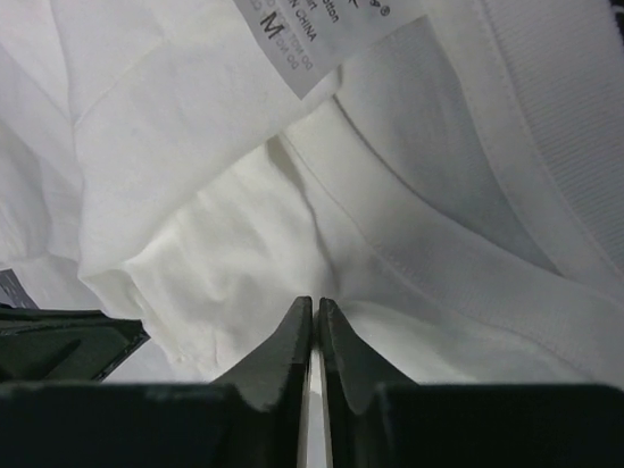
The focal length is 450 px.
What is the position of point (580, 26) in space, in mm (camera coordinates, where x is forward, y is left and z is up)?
(75, -46, 35)

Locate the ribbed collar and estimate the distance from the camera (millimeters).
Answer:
(542, 109), 85 millimeters

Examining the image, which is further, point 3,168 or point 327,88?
point 3,168

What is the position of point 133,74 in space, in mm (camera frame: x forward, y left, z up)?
(136, 54, 48)

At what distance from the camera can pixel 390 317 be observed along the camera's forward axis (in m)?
0.14

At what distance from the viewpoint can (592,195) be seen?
0.282 ft

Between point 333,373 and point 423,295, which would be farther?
point 423,295

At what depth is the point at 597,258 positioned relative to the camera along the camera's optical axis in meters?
0.09

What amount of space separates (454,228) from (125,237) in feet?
0.42

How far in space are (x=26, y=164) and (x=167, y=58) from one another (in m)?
0.23

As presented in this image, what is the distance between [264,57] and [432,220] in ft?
0.19

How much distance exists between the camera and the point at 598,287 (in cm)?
9.3

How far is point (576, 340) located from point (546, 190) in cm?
3.8

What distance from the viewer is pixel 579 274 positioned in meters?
0.10

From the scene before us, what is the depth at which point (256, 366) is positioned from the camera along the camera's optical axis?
3.48 inches

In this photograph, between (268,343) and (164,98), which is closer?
(268,343)

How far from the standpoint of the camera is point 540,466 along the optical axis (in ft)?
0.10

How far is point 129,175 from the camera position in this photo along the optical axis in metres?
0.16

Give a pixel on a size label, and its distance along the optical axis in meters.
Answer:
[321,18], 0.087 meters
